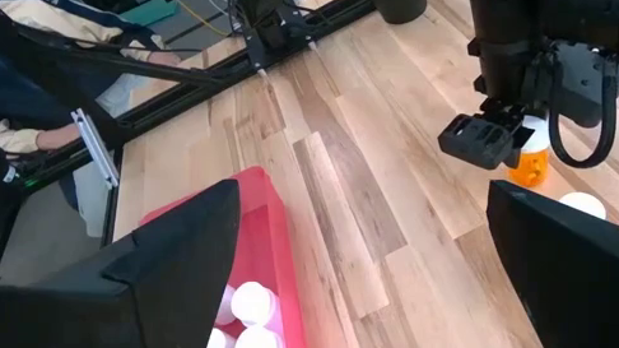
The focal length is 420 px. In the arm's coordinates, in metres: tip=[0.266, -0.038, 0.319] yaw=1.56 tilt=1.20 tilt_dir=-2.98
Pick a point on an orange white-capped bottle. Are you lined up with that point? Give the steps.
Orange white-capped bottle: pixel (529, 175)
Spot straight below the gripper: below the picture
Offset right in the picture ≈ 0.081 m
Offset up in the picture ≈ 0.207 m
Picture right, in the arm's axes = (cos(yaw), sin(yaw)) = (cos(1.56), sin(1.56)) = (0.011, 1.000)
Picture up, in the arm's axes = (-sin(yaw), cos(yaw)) = (-1.000, 0.011)
Move = offset right × picture right + offset up × picture up = 0.081 × (0.011, 1.000) + 0.207 × (-1.000, 0.011) = (-0.206, 0.083) m
Goal = tip + move = (0.266, -0.038) + (-0.206, 0.083) = (0.060, 0.045) m
Distance to move = √((-0.206)² + 0.083²) = 0.222 m
Lined up (within 0.02 m)? 0.222 ≥ 0.02, so no
